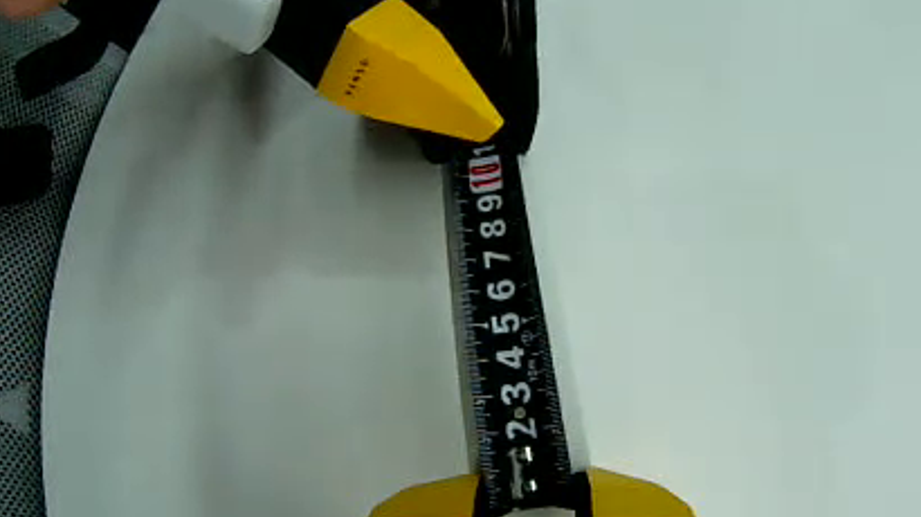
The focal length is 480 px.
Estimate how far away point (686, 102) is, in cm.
17.8
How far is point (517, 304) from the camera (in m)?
0.123
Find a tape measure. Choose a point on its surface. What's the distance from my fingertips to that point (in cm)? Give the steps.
Where the fingertips would meet: at (546, 456), depth ≈ 12.5 cm
Tape measure: at (508, 372), depth ≈ 11.6 cm
Ahead = object depth − fingertip depth = 11.6 − 12.5 = -0.9 cm
Right of the fingertips ≈ -1.0 cm
Down from the fingertips ≈ -2.8 cm
Distance = √(ahead² + right² + down²) = √((-0.9)² + (-1.0)² + (-2.8)²) = 3.1 cm
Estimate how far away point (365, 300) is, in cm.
14.7
